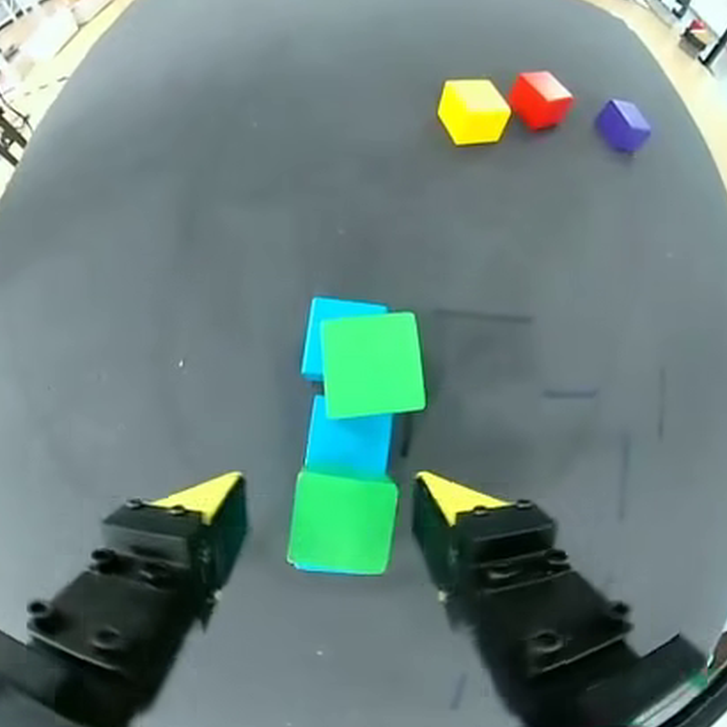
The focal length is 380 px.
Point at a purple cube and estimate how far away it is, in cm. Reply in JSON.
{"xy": [621, 121], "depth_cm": 17.7}
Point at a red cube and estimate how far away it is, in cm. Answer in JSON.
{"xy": [538, 98], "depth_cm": 17.8}
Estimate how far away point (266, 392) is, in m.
0.168
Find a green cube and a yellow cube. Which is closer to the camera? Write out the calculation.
Green cube: at (373, 355), depth ≈ 11.1 cm
Yellow cube: at (470, 109), depth ≈ 16.7 cm
Compare the depths: 11.1 < 16.7
Closer to the camera: green cube
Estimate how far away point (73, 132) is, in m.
0.209
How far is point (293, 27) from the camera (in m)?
0.224
